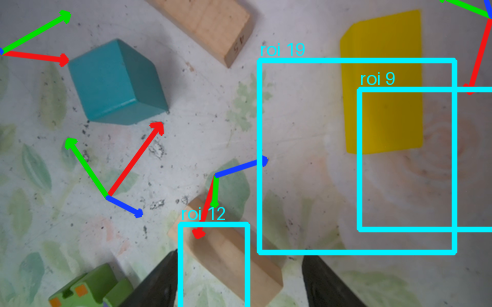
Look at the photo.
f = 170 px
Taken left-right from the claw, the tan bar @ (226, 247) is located 0.3 in left.
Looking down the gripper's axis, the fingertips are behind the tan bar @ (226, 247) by 0.4 in.
